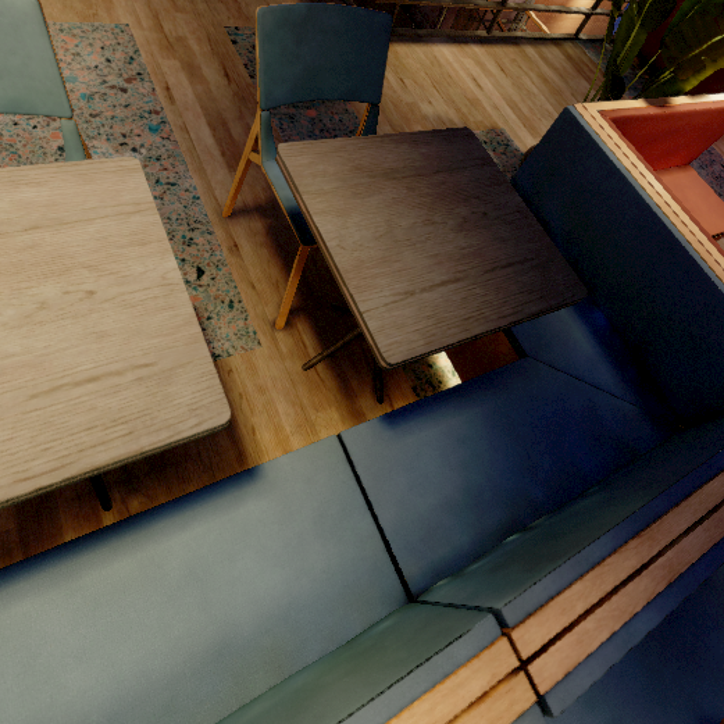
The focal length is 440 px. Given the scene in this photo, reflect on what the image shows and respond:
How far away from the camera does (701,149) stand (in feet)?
7.27

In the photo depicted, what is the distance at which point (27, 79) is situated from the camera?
3.44ft

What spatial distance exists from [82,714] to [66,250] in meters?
0.83

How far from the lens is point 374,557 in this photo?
3.50ft

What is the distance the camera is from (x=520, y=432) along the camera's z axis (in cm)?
133

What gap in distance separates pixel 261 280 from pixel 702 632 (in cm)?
178

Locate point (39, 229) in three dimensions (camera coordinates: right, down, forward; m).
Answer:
(-0.61, -0.25, 0.81)

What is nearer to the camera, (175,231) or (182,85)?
(175,231)

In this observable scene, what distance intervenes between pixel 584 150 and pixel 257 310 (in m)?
1.31

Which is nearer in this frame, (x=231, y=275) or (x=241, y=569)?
(x=241, y=569)

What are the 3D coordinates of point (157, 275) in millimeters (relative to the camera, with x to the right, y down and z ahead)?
(-395, -168, 844)

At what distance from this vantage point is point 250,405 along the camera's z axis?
62.3 inches

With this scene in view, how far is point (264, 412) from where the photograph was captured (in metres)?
1.59

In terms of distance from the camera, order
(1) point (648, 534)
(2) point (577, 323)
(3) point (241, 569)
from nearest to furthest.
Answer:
(1) point (648, 534) → (3) point (241, 569) → (2) point (577, 323)

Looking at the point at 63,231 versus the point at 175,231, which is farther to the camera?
the point at 175,231

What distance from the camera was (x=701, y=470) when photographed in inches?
39.0

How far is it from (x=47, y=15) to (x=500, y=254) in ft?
8.40

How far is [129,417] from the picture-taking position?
2.39ft

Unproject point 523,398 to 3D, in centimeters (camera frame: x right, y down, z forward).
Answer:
(49, 11, 138)

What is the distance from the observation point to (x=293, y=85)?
1367 mm

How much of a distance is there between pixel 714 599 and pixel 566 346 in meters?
0.80

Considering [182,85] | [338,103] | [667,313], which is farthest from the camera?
[338,103]

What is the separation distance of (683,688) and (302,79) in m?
1.98
